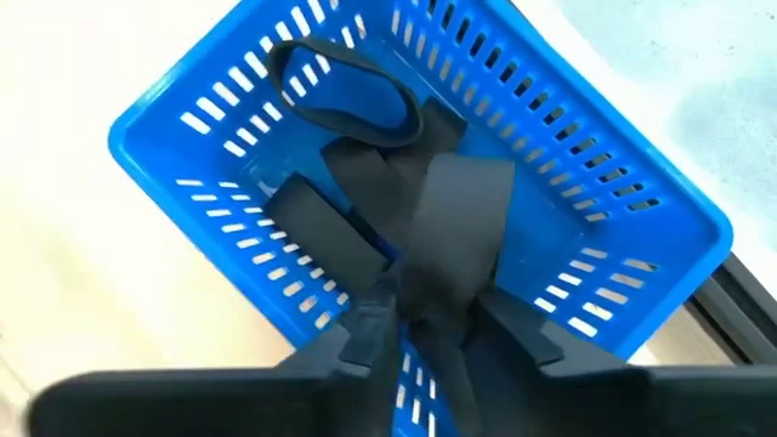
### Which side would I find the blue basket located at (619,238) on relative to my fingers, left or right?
Confirmed: right.

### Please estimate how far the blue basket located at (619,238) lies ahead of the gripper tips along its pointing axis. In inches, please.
1.4 in along the approach axis.

